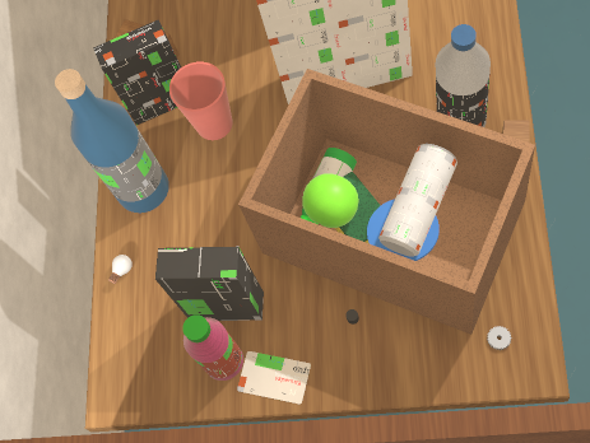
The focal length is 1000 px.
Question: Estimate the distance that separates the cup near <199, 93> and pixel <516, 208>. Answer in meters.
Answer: Somewhere around 0.47 m.

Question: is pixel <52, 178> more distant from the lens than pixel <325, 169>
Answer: yes

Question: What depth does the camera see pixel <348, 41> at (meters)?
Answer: It's about 1.31 m away.

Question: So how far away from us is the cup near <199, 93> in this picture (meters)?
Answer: Depth: 1.41 m.

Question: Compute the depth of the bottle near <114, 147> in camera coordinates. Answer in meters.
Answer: That's 1.23 m.

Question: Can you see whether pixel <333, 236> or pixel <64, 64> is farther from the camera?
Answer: My answer is pixel <64, 64>.

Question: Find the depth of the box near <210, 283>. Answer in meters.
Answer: It's about 1.18 m away.

